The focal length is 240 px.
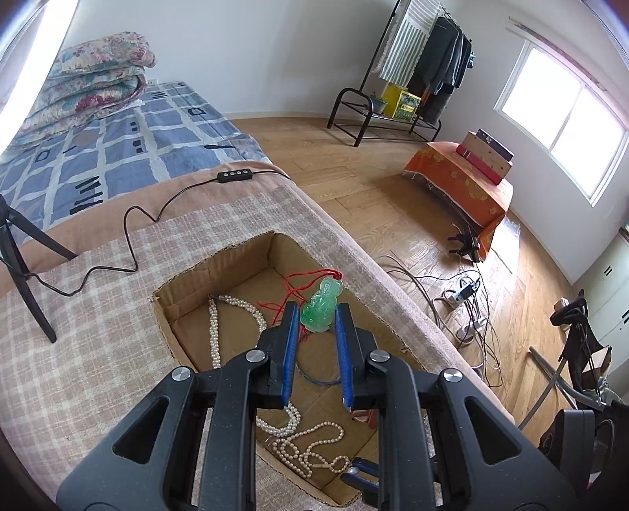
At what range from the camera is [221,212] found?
1.183ft

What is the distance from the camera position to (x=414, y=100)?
1.687 meters

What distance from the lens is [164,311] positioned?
0.208 meters

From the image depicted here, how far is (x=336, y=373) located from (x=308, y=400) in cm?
4.6

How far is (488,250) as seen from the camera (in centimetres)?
122.7

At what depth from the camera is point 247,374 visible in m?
0.066

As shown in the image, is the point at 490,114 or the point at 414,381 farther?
the point at 490,114

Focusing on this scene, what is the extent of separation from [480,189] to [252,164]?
1292mm

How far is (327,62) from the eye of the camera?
144.8 cm

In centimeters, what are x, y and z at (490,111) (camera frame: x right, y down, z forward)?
(208.8, -163.3, 199.3)

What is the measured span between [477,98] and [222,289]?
3280 mm

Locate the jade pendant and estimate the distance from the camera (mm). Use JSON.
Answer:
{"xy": [323, 307], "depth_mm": 128}

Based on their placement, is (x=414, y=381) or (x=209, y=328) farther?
(x=209, y=328)

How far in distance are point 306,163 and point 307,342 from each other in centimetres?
111.2

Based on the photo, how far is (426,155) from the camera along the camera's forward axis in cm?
132.3

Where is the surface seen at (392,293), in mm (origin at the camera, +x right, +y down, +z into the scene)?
(113, 65, 339)

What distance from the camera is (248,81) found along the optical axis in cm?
124.8

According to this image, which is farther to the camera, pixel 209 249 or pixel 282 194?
pixel 282 194
